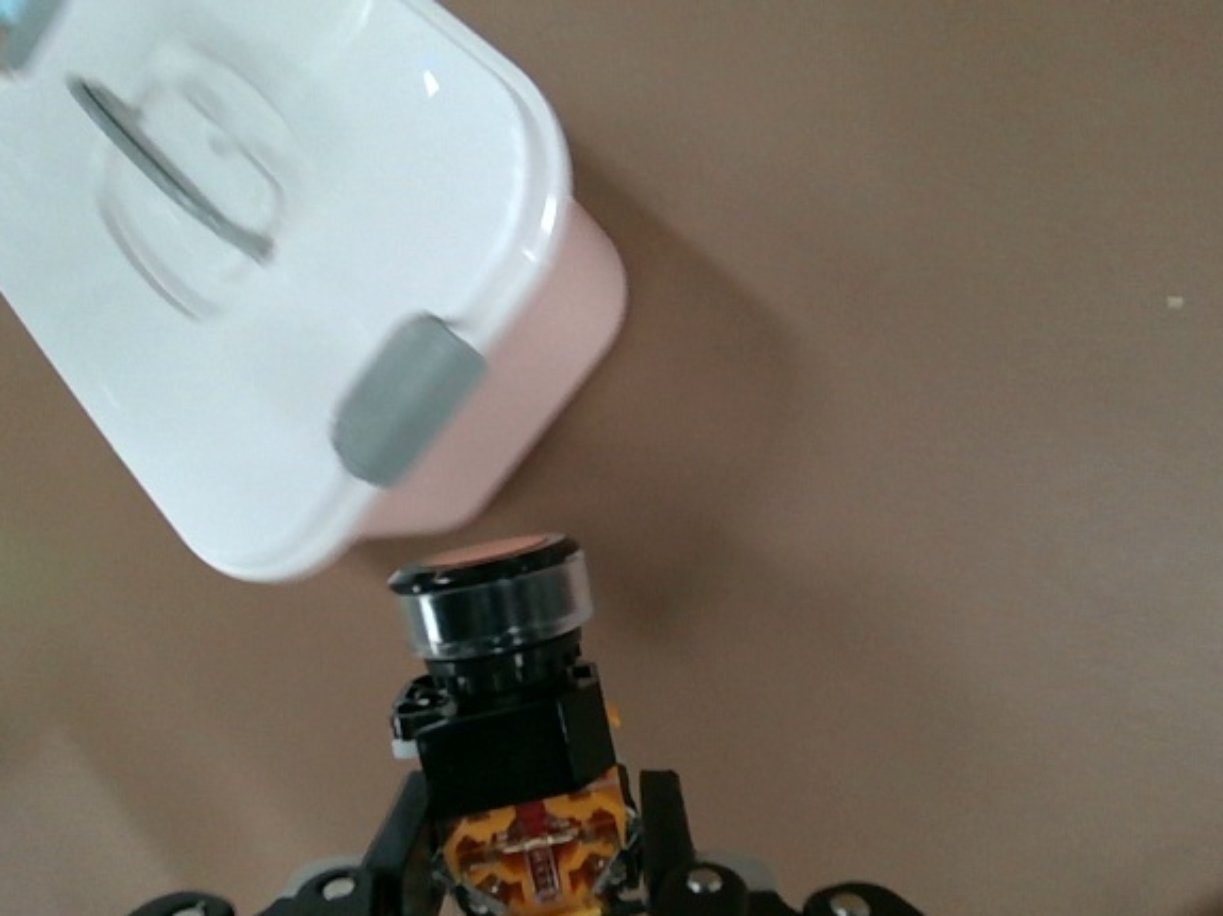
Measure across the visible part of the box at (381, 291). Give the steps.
Physical size: about 31.6 cm
Opposite edges: (1, 291), (627, 291)
Size in pixels = 627 - 1 = 626 px
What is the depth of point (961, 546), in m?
0.37
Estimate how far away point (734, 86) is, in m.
0.42
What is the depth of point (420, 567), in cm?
14.4
